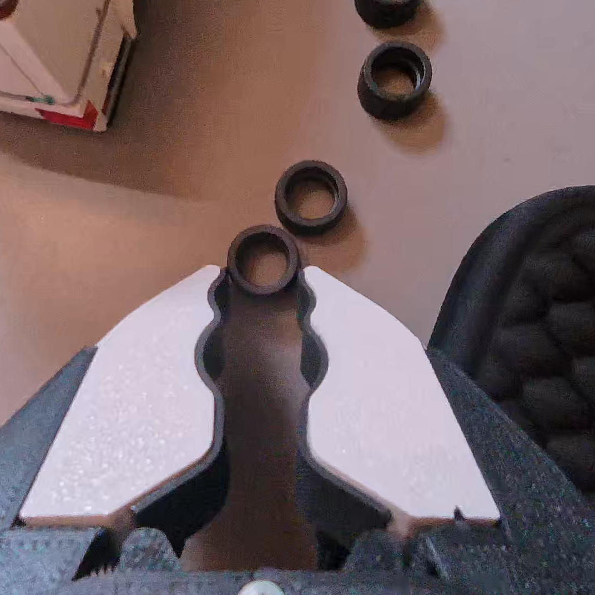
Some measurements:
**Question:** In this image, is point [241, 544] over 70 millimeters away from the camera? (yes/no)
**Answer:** Yes

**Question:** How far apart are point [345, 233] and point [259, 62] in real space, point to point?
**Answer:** 70 millimeters

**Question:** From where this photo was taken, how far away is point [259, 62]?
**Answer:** 162 millimeters

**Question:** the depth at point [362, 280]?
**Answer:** 153 millimeters

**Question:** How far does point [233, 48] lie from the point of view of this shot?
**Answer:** 163 millimeters

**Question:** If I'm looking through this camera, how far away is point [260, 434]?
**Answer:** 143 millimeters

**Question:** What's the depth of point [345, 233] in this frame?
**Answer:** 155 millimeters

